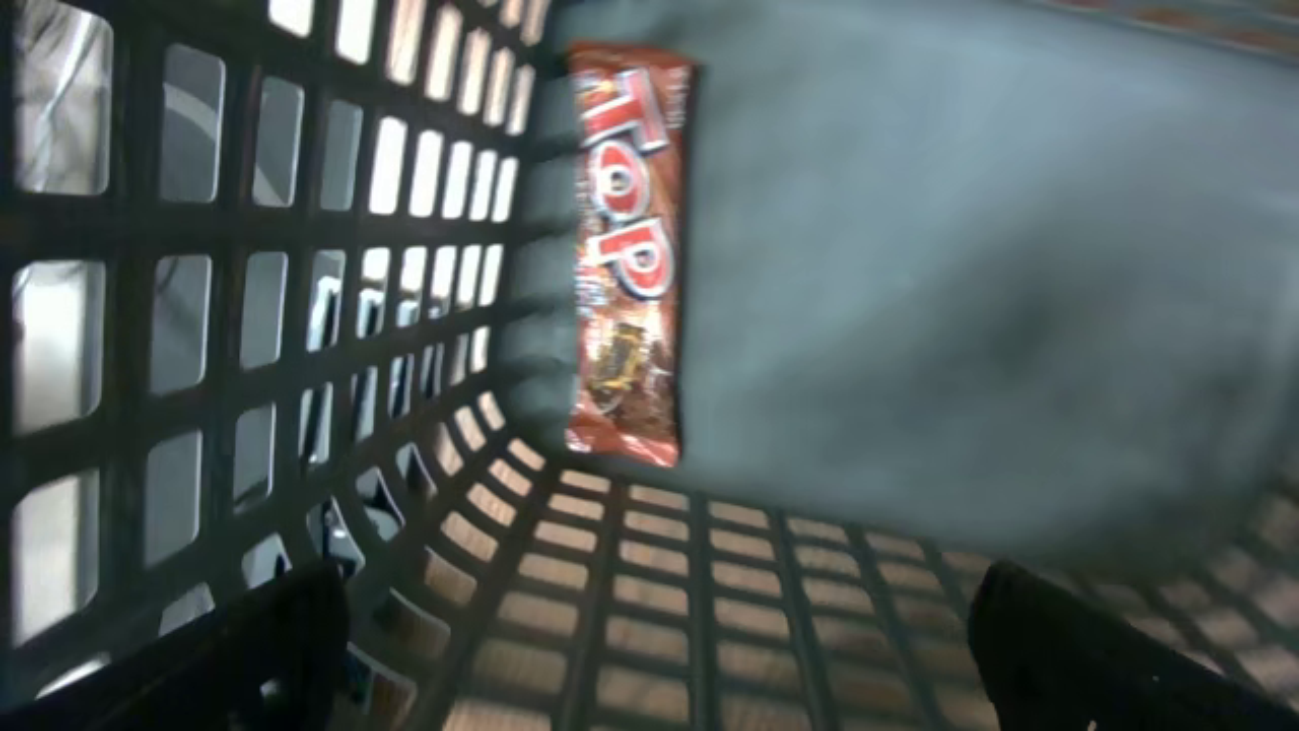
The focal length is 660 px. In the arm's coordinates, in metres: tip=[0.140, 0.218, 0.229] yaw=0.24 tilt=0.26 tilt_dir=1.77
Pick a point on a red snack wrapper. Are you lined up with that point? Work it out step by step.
Red snack wrapper: pixel (634, 80)
Going straight down, the gripper lands at: (647, 357)
Offset right in the picture: about -0.007 m
Offset up in the picture: about 0.112 m
Picture right, in the arm's axes = (cos(yaw), sin(yaw)) = (cos(0.24), sin(0.24)) = (0.971, 0.238)
Picture up, in the arm's axes = (-sin(yaw), cos(yaw)) = (-0.238, 0.971)
Move = offset right * picture right + offset up * picture up = -0.007 * (0.971, 0.238) + 0.112 * (-0.238, 0.971) = (-0.033, 0.107) m
New position = tip + move = (0.140, 0.218) + (-0.033, 0.107) = (0.107, 0.325) m
Distance to move = sqrt((-0.033)^2 + 0.107^2) = 0.112 m
Lined up (within 0.02 m)? 0.112 >= 0.02, so no
